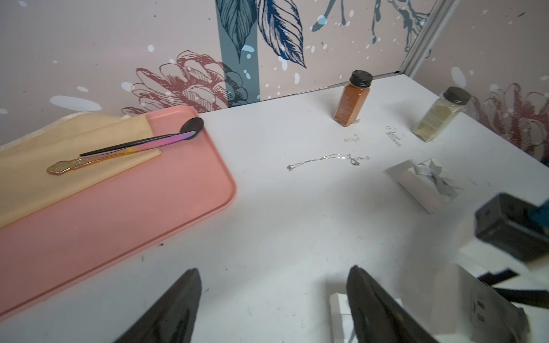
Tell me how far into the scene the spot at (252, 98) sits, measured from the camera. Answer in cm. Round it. 51 centimetres.
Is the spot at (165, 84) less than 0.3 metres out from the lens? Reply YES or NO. NO.
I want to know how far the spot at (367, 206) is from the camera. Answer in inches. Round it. 13 inches.
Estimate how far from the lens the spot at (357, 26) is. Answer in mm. 515 millimetres.
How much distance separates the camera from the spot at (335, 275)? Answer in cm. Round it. 26 centimetres.
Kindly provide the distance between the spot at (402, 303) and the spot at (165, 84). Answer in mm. 529 millimetres.
